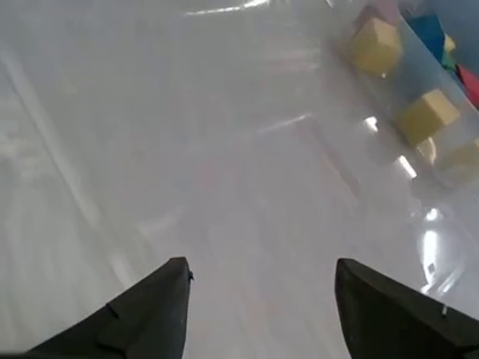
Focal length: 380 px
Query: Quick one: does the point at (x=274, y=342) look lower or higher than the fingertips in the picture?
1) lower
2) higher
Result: 1
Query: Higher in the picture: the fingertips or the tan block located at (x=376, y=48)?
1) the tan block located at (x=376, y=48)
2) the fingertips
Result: 1
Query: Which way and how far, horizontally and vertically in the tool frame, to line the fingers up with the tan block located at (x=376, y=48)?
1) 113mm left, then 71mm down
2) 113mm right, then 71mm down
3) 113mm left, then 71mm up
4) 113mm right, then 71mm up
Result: 4
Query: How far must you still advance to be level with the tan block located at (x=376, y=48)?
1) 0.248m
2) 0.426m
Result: 1
